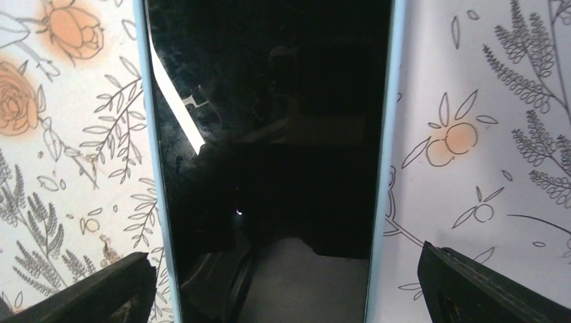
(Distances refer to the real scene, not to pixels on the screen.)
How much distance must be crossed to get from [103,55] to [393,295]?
13.9 centimetres

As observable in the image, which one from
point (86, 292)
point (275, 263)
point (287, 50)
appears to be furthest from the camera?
point (275, 263)

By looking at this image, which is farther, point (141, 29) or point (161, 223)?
point (161, 223)

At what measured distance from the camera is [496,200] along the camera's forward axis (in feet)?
0.33

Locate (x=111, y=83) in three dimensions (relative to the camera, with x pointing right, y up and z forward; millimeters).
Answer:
(-62, 28, 101)

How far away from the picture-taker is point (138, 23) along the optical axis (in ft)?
0.30

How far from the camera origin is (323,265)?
0.361ft

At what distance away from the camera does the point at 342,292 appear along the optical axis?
0.371ft

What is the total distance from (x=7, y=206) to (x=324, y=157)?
5.21 inches

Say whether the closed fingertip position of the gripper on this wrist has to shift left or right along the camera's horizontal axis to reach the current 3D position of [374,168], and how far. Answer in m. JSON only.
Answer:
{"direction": "right", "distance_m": 0.027}

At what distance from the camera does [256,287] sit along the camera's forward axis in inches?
4.53

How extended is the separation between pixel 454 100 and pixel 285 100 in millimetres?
54

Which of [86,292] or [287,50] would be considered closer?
[86,292]

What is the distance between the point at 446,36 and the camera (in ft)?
0.29

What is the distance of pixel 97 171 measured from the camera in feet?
0.36

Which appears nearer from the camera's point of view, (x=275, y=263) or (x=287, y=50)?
(x=287, y=50)

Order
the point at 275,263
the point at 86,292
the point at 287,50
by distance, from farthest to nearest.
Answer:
the point at 275,263 → the point at 287,50 → the point at 86,292

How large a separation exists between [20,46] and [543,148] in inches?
7.11

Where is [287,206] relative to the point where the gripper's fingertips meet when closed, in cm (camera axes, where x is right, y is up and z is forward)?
(-0.2, 1.9, 0.8)

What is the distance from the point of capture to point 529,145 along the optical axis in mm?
94

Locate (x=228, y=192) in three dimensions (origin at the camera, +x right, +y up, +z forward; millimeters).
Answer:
(-21, -10, 104)

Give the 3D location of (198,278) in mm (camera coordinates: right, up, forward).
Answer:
(-35, -46, 116)

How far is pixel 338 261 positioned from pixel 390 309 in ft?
0.11

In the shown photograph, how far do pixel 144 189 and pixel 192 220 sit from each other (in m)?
0.02

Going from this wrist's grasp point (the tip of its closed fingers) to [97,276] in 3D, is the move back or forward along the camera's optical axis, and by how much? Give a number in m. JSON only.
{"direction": "back", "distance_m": 0.021}

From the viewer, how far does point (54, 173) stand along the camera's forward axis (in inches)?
4.45

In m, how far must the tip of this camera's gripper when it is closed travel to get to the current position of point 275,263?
0.02
